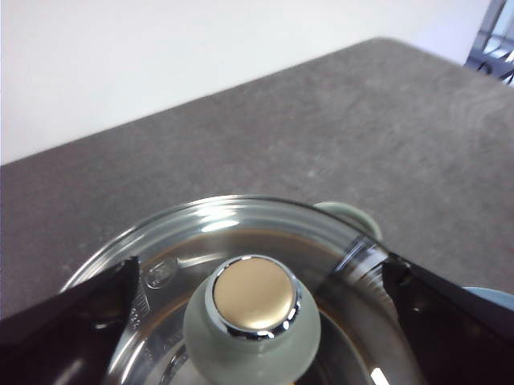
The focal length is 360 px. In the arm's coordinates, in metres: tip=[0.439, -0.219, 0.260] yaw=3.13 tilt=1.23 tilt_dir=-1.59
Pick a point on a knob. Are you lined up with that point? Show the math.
Knob: pixel (252, 317)
Where the gripper would land if lowered vertically: (261, 341)
Error right in the image ≈ -0.004 m
Error up in the image ≈ 0.010 m
Image right, in the arm's axes = (cos(yaw), sin(yaw)) = (cos(3.13), sin(3.13)) = (-1.000, 0.012)
Image up, in the arm's axes = (-sin(yaw), cos(yaw)) = (-0.012, -1.000)
Move = error right * image right + error up * image up = -0.004 * (-1.000, 0.012) + 0.010 * (-0.012, -1.000) = (0.004, -0.010) m
Target = tip + move = (0.439, -0.219) + (0.004, -0.010) = (0.443, -0.229) m
Distance to move = sqrt(0.004^2 + (-0.010)^2) = 0.011 m
Lined up (within 0.02 m)? 0.011 < 0.02, so yes
